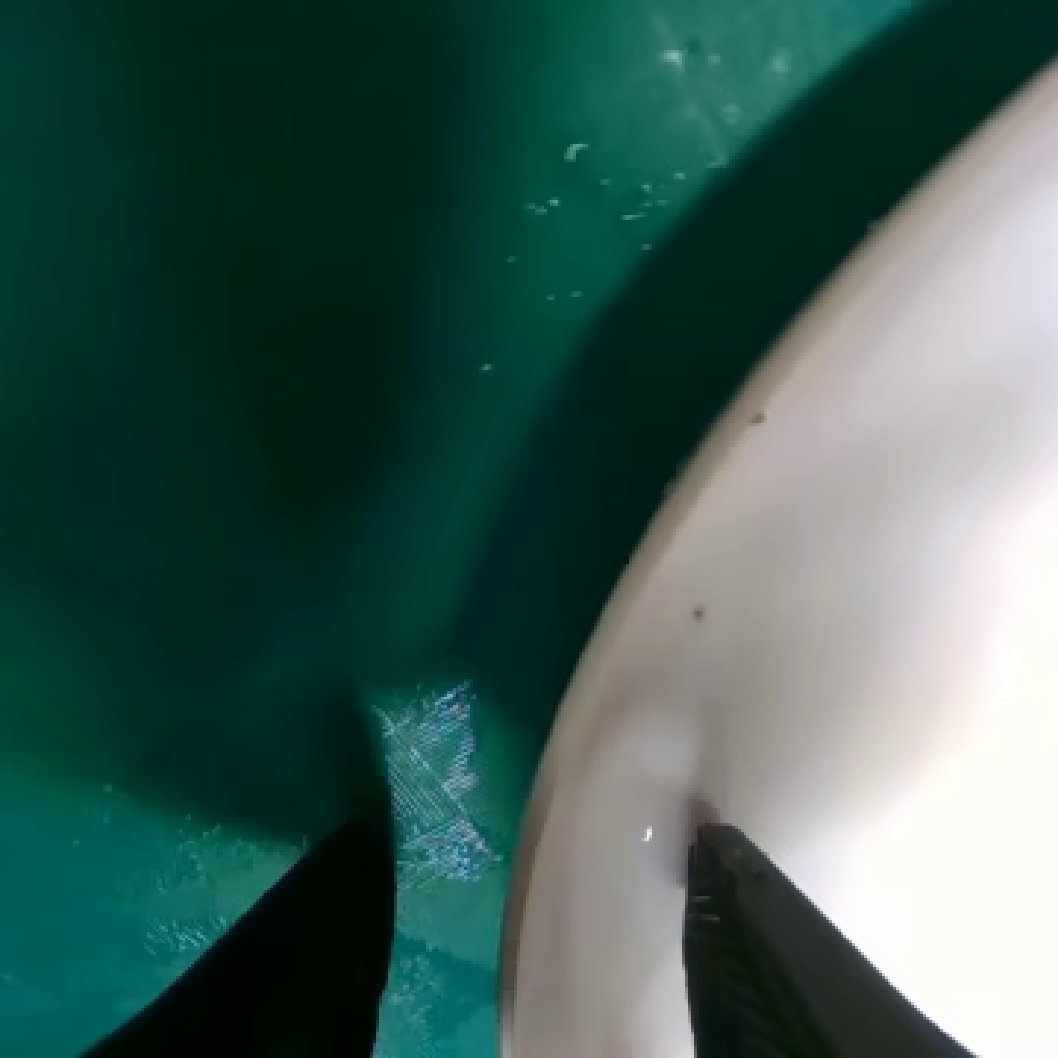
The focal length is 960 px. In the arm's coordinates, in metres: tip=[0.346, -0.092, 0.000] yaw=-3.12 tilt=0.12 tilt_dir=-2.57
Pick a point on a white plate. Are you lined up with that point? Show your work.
White plate: at (1035, 645)
Where the gripper would land: (527, 858)
Error right in the image ≈ 0.053 m
Error up in the image ≈ 0.019 m
Image right, in the arm's axes = (cos(yaw), sin(yaw)) = (cos(-3.12), sin(-3.12)) = (-1.000, -0.022)
Image up, in the arm's axes = (-sin(yaw), cos(yaw)) = (0.022, -1.000)
Move = error right · image right + error up · image up = 0.053 · (-1.000, -0.022) + 0.019 · (0.022, -1.000) = (-0.053, -0.020) m
Goal = tip + move = (0.346, -0.092) + (-0.053, -0.020) = (0.293, -0.112) m
Distance to move = √((-0.053)² + (-0.020)²) = 0.057 m
Lined up (within 0.02 m)? 0.057 ≥ 0.02, so no
